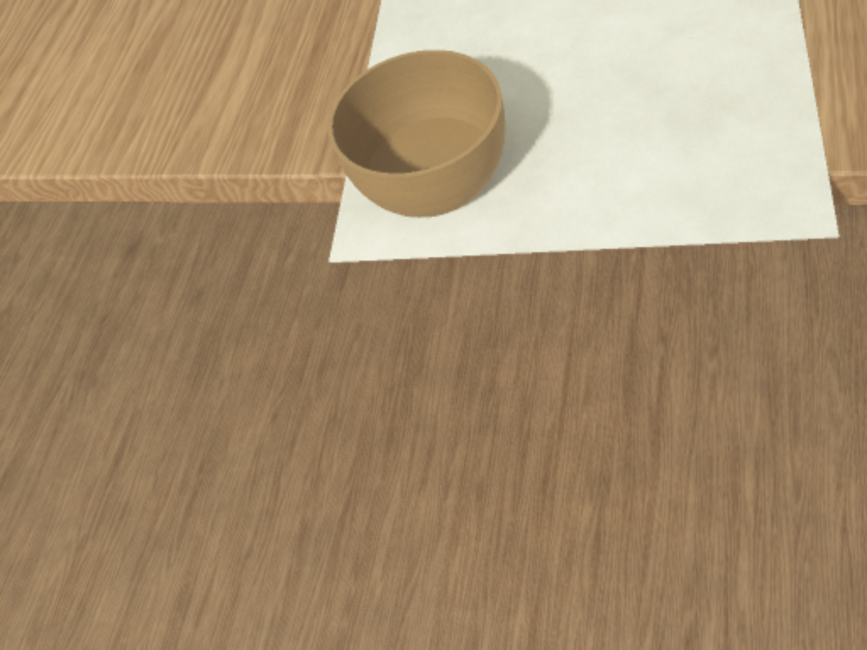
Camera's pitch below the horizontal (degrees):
54
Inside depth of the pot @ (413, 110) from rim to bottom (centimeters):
5
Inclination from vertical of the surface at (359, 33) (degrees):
90
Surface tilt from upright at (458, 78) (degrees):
6
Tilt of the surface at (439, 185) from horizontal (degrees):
86
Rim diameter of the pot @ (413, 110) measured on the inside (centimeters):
10
